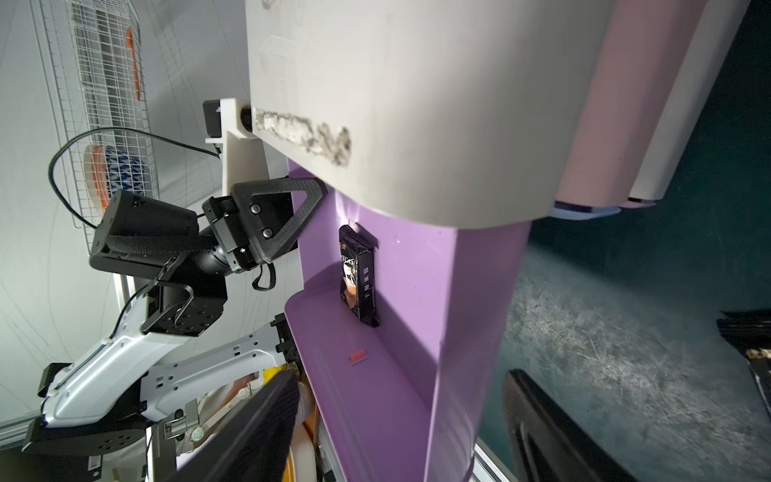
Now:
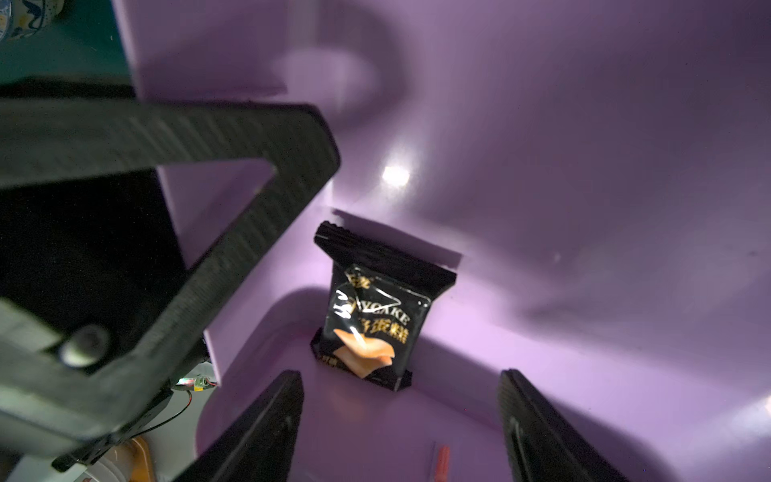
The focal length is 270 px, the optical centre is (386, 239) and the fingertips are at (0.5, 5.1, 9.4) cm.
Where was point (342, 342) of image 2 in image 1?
[345, 285]
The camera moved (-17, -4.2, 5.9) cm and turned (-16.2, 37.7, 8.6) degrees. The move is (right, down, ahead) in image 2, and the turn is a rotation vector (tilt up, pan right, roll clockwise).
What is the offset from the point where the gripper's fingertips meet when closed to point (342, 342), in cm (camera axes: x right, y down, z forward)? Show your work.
Match in image 1: (345, 285)
Lens distortion: small
Corrected for the turn = (345, 285) rotated by (16.2, -37.7, -8.6) degrees = (111, 234)
Parallax in x = 111 − 342 = -231 px
Pixels from centre = 111 − 386 = -275 px
Depth = (focal length × move right − pixels from centre × move ahead) / parallax = (270 × (-17) − (-275) × 5.9) / (-231) = (-4590 − (-1622.5)) / (-231) = -2967.5 / (-231) = 12.8 cm
Right of the camera ≈ -2.1 cm
Down from the camera ≈ 4.6 cm
Offset = (right, down, depth) − fingertips = (-2.1, 4.6, 12.8) − (0.5, 5.1, 9.4) = (-2.6, -0.5, 3.4) cm
Would the fingertips close on that exact spot? no
